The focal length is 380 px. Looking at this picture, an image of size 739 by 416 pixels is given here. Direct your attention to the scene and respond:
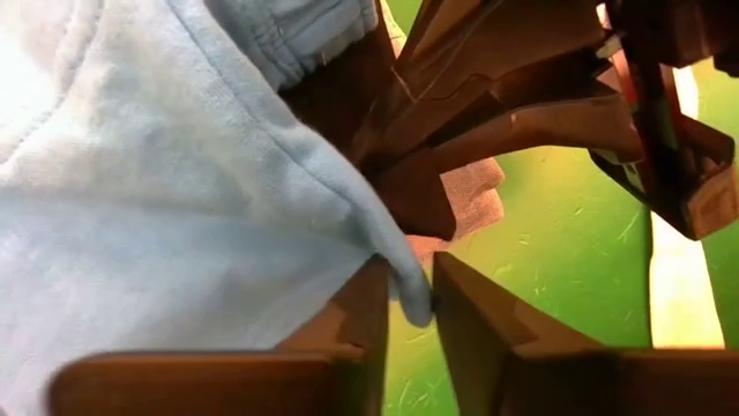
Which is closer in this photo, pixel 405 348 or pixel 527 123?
pixel 527 123

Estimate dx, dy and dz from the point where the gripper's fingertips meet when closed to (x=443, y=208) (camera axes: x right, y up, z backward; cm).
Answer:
(1.4, 1.8, -1.0)

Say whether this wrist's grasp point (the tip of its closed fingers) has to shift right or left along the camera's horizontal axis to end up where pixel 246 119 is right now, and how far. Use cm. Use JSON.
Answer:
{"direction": "left", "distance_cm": 4.3}

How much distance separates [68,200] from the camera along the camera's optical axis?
0.395 feet

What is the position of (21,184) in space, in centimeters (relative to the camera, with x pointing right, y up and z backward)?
(-10.7, 0.7, -11.5)

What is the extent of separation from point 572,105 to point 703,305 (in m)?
0.218

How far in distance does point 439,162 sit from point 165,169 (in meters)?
0.085

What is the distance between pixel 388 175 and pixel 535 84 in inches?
1.80

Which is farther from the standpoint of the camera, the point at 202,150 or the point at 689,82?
the point at 689,82

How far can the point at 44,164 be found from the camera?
115 millimetres

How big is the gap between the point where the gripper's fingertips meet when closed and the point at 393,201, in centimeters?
2.2

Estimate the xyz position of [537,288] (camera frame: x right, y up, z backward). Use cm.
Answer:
(10.1, -4.8, -22.2)

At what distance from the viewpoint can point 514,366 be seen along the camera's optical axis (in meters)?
0.061

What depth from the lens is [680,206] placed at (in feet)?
0.395

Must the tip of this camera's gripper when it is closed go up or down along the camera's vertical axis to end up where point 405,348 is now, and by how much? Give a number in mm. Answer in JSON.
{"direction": "down", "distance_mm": 63}

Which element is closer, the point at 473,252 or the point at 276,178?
the point at 276,178

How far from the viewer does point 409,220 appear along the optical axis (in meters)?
0.120

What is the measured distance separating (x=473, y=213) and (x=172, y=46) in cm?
14.6

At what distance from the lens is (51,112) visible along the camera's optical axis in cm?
11.5

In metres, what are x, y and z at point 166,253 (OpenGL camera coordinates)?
(-0.068, -0.016, -0.128)

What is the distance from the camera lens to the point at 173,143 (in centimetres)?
11.4

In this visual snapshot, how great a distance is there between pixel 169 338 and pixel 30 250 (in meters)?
0.053

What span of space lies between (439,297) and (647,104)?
0.086m

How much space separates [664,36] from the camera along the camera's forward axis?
90 millimetres

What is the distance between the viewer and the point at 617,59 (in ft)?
0.332
